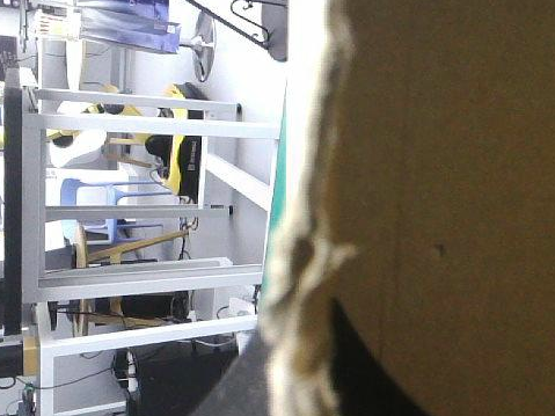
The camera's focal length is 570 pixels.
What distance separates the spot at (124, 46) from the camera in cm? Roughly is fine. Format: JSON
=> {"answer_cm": 231}
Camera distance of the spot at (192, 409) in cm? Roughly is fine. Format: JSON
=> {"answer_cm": 244}
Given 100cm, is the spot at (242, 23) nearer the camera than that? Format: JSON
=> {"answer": false}
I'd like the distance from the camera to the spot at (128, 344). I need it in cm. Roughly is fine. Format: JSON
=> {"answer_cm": 217}
